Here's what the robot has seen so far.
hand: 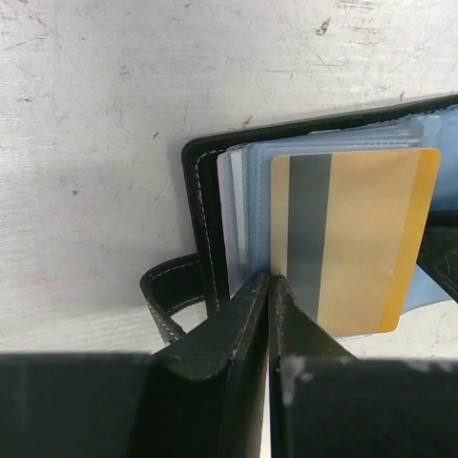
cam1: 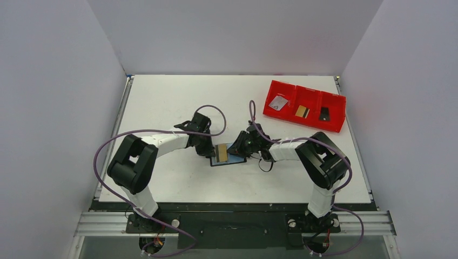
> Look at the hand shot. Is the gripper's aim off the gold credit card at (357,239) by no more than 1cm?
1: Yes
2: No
2
